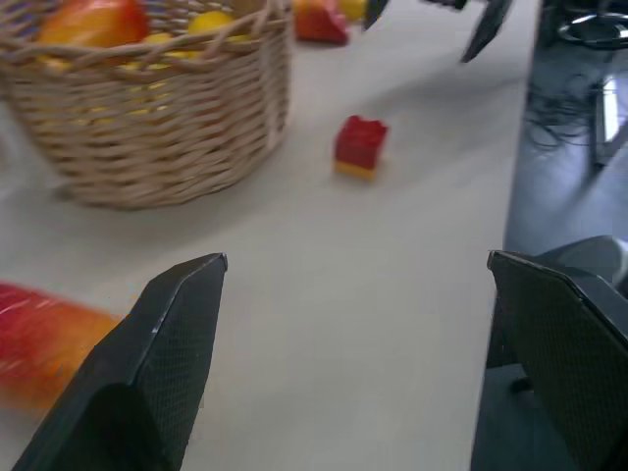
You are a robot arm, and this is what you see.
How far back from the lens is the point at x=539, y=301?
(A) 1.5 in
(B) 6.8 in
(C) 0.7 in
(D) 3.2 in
(D)
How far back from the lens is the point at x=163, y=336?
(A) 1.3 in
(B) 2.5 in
(B)
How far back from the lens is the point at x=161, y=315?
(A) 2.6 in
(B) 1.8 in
(A)
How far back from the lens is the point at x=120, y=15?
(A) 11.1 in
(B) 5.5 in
(A)
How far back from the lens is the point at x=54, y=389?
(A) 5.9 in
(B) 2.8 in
(A)
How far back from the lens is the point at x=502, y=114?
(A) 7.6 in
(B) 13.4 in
(B)
